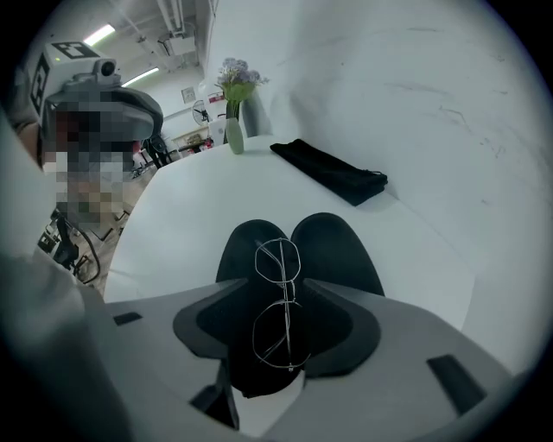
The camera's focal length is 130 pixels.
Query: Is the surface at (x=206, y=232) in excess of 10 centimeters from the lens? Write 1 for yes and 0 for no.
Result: 1
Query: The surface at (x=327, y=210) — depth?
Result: 21.0 centimeters
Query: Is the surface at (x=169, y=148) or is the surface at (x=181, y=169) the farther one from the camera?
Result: The surface at (x=169, y=148)
